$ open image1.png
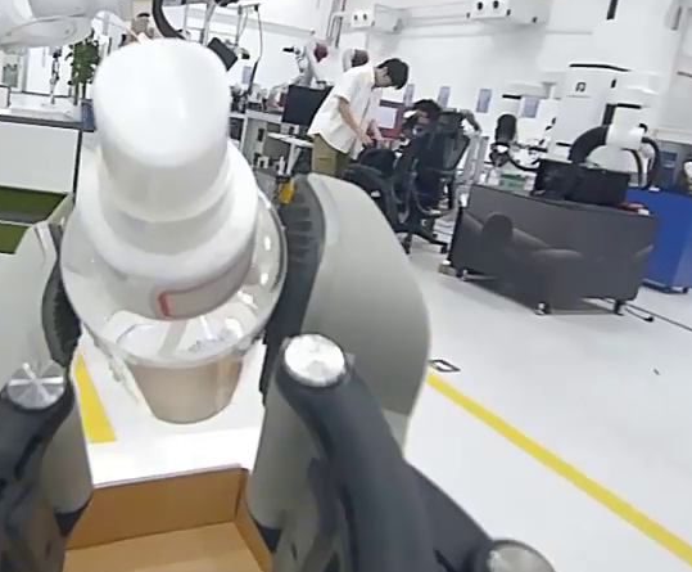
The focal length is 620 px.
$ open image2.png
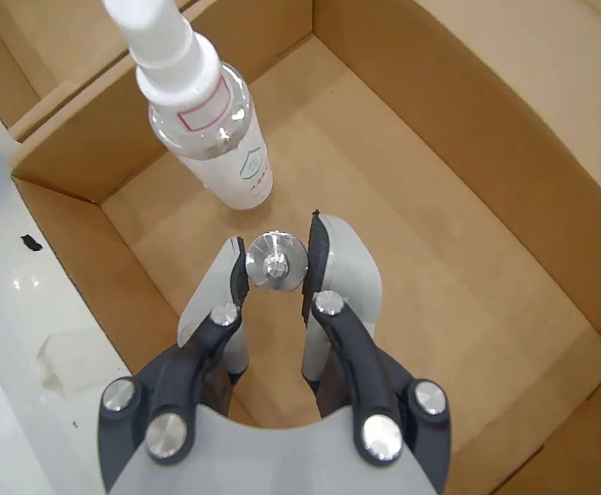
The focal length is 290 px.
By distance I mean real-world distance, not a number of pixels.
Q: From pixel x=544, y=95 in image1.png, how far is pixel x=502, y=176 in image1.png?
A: 2.0 ft
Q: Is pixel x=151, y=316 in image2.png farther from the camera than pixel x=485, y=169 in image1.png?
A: No
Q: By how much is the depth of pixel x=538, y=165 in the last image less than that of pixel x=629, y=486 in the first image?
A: 6.4 ft
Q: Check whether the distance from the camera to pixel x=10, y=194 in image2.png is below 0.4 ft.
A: No
